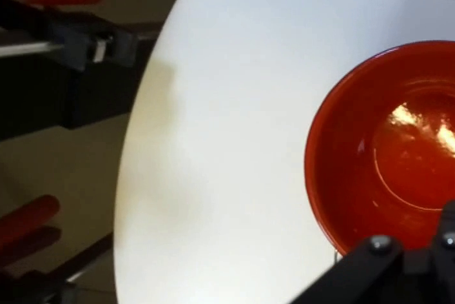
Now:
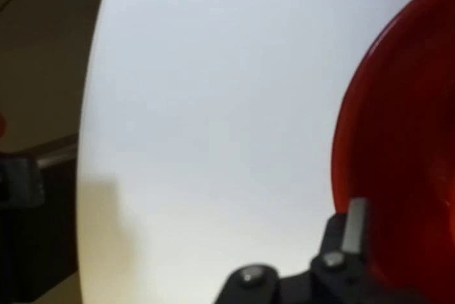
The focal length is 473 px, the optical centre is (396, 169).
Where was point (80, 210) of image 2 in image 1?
[147, 76]
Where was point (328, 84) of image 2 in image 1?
[338, 53]
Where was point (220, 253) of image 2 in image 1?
[229, 138]
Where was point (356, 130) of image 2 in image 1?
[342, 90]
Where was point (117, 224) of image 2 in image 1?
[168, 94]
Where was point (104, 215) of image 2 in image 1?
[161, 85]
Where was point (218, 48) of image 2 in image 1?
[275, 4]
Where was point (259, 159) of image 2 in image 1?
[277, 85]
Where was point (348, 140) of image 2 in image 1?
[335, 95]
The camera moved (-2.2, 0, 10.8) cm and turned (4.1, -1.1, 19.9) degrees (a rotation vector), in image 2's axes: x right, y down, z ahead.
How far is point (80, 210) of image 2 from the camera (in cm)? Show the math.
Same point in image 1: (147, 76)
Lens distortion: small
With the camera's turn undone = (147, 76) rotated by (-4.1, 1.1, -19.9) degrees = (149, 198)
Disparity in x = 149 − 80 = 69 px
Pixels from centre = 149 − 396 = -247 px
Depth = (focal length × move right − pixels from centre × move ahead) / disparity = (473 × (-2.2) − (-247) × 10.8) / 69 = (-1040.6 − (-2667.6)) / 69 = 1627 / 69 = 23.6 cm
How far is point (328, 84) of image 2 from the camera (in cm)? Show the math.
Same point in image 1: (338, 53)
Lens distortion: small
With the camera's turn undone = (338, 53) rotated by (-4.1, 1.1, -19.9) degrees = (318, 112)
Disparity in y = 112 − 84 = 28 px
Pixels from centre = 112 − 169 = -57 px
Depth = (focal length × move down − pixels from centre × move ahead) / disparity = (473 × 0 − (-57) × 10.8) / 28 = (0 − (-615.6)) / 28 = 615.6 / 28 = 22.0 cm
